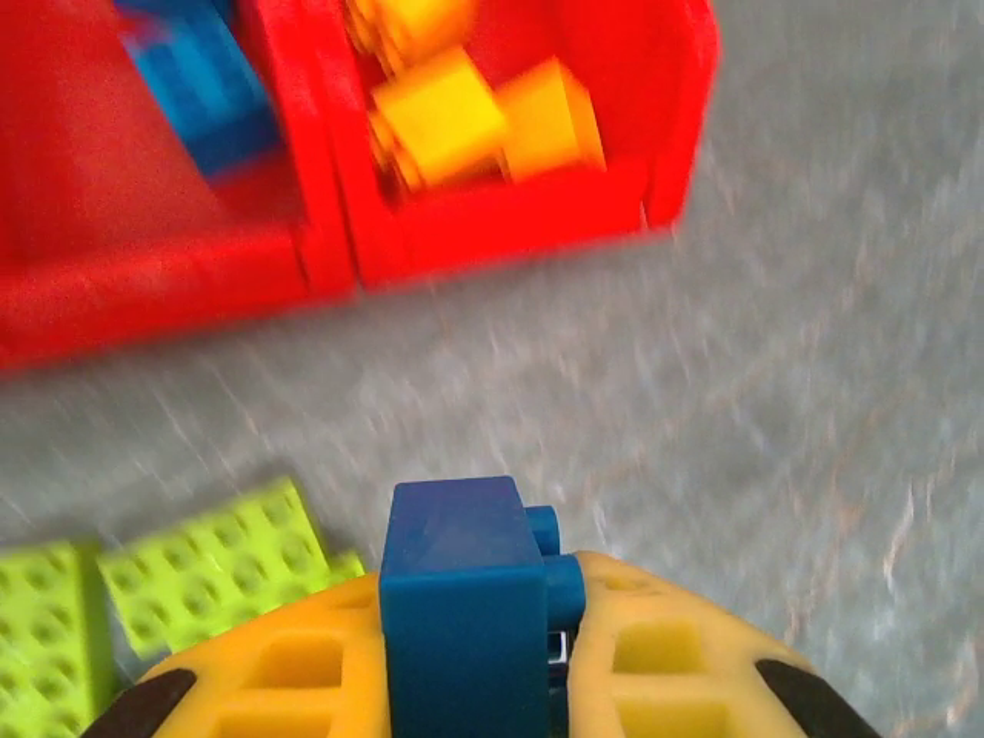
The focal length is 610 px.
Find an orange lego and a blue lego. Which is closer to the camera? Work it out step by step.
Orange lego: pixel (548, 108), depth ≈ 22.4 cm
Blue lego: pixel (480, 585), depth ≈ 6.9 cm
Compare the depths: 6.9 < 22.4
Answer: blue lego
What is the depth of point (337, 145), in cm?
16.6
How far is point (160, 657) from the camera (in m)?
0.202
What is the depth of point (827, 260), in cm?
27.0
